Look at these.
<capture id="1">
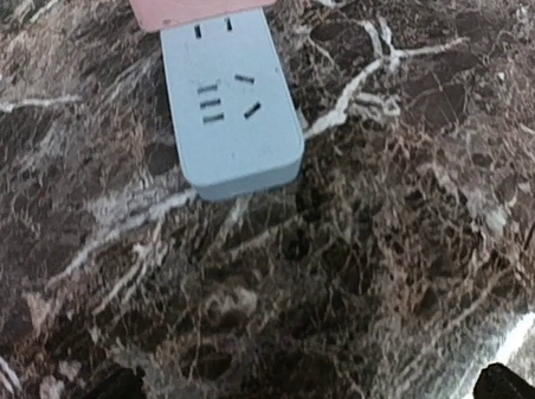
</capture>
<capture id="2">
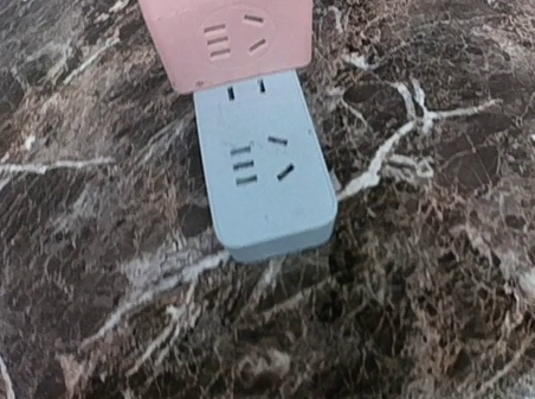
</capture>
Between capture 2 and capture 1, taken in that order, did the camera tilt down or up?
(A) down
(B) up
A
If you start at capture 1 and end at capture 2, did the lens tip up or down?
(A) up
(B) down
A
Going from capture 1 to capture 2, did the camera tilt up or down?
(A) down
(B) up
B
